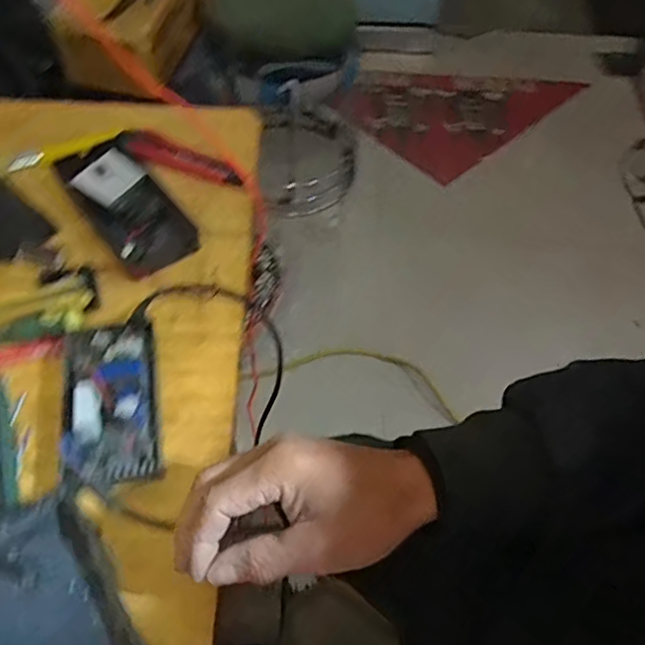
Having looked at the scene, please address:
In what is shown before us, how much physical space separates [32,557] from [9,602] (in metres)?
0.028

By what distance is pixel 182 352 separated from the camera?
1.629ft

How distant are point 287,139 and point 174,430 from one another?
895mm

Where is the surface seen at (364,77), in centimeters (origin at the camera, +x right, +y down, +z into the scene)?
(11.6, -67.8, 161.0)

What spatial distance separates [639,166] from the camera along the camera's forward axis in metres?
1.578

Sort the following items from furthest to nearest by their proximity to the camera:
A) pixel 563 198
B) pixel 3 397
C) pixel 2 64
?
pixel 563 198, pixel 2 64, pixel 3 397

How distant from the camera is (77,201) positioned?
58.5 centimetres

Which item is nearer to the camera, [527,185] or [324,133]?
[324,133]

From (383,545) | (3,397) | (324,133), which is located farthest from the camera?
(324,133)

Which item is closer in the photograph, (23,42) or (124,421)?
(124,421)

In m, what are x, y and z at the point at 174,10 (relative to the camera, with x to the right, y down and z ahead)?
(-0.287, -0.603, 1.125)

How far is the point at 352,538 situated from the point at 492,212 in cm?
134.4

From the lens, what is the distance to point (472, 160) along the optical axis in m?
1.556

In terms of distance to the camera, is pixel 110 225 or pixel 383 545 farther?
pixel 110 225

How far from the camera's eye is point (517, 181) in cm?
159.6

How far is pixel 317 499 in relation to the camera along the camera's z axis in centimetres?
31.9

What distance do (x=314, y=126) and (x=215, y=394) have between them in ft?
3.709

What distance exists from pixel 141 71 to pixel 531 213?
1039 millimetres

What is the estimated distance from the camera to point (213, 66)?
1148 millimetres

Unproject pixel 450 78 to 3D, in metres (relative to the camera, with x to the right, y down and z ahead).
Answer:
(0.375, -0.717, 1.711)

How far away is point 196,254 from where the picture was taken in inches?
21.42

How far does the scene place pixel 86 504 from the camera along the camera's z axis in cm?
40.7

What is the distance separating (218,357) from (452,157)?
127.4 cm
